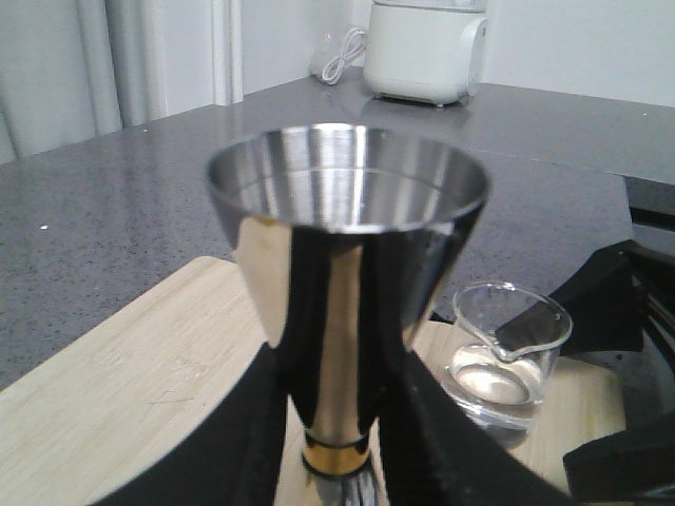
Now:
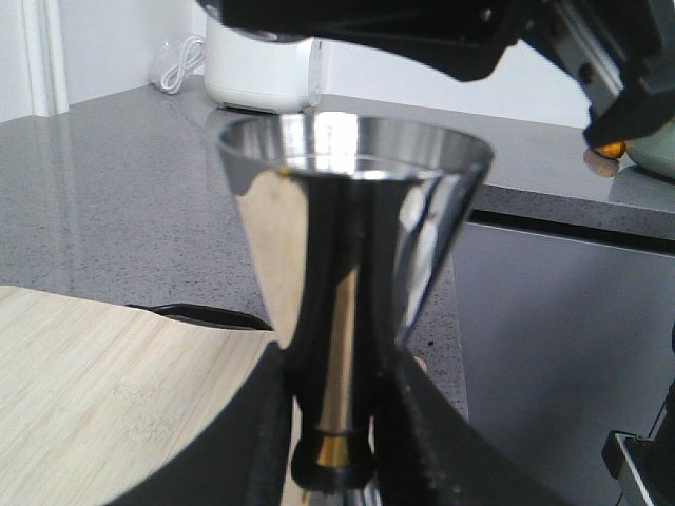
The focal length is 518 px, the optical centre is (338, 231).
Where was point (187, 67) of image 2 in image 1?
[347, 59]
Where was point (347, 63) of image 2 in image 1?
[509, 50]
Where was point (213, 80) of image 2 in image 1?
[372, 71]
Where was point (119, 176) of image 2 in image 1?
hidden
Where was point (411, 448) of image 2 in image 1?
on the gripper
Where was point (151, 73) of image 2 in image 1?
[313, 65]
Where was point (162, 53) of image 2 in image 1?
[324, 45]
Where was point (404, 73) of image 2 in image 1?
[573, 59]
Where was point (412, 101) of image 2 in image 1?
[581, 90]
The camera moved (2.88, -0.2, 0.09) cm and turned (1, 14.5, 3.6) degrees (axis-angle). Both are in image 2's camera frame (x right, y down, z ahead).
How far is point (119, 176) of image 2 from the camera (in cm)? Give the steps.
Match in image 1: hidden, so can't triangulate
Depth ≈ 59.7 cm
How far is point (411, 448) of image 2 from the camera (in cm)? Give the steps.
Match in image 1: it moves with the camera, so can't triangulate
Depth ≈ 7.4 cm
